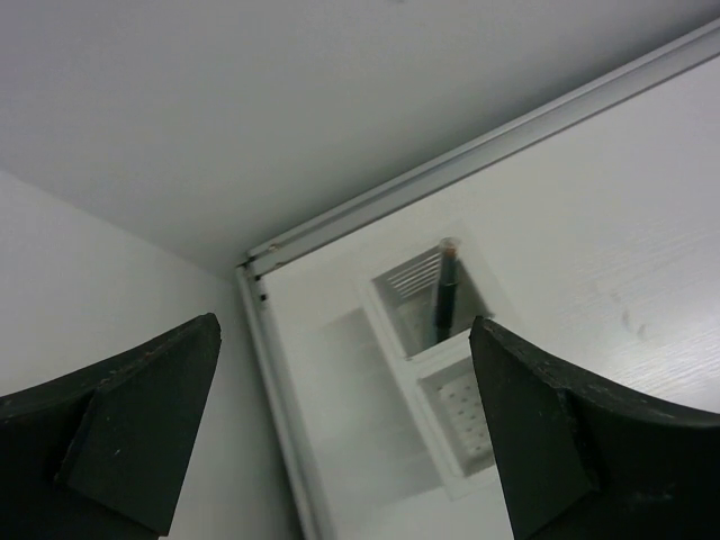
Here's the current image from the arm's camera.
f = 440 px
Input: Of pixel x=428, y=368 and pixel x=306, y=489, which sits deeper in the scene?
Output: Pixel x=306, y=489
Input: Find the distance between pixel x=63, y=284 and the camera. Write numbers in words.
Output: Sixteen inches
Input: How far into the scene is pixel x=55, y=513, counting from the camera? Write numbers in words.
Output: Three inches
